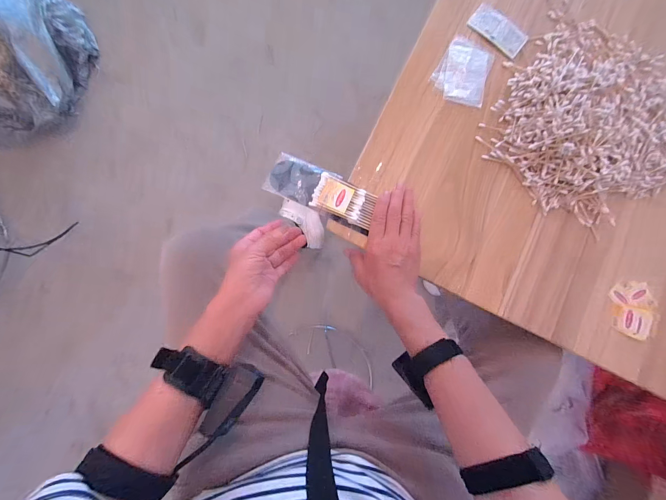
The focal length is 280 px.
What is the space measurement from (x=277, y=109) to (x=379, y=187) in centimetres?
71.2

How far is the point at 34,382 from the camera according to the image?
81.1 cm

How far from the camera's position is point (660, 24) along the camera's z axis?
51.5 centimetres

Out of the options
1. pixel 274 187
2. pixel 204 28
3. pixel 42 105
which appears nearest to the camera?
pixel 274 187

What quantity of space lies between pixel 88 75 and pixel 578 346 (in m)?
1.408

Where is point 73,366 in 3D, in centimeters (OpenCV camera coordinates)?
(-76.1, 34.2, 82.2)

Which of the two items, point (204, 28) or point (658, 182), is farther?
point (204, 28)

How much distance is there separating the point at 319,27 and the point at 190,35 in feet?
1.440

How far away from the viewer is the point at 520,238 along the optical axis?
44.3 centimetres

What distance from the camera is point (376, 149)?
0.435m

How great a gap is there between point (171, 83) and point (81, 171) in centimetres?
38.5

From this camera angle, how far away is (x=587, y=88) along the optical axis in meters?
0.446

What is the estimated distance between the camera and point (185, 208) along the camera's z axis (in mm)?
885

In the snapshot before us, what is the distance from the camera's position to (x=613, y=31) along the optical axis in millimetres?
498

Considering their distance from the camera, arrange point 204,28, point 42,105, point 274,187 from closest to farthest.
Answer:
point 274,187 < point 42,105 < point 204,28

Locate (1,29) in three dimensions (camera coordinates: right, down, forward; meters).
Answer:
(-0.879, -0.585, 0.742)

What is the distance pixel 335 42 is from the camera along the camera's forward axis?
1.000 metres

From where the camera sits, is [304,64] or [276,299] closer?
[276,299]

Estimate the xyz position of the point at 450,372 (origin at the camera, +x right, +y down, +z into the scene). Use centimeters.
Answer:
(12.6, 13.2, 30.1)

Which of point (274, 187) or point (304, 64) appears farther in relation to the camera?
point (304, 64)

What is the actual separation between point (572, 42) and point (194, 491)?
84.4cm

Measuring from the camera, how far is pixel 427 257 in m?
0.424

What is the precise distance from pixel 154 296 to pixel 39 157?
56.1 centimetres
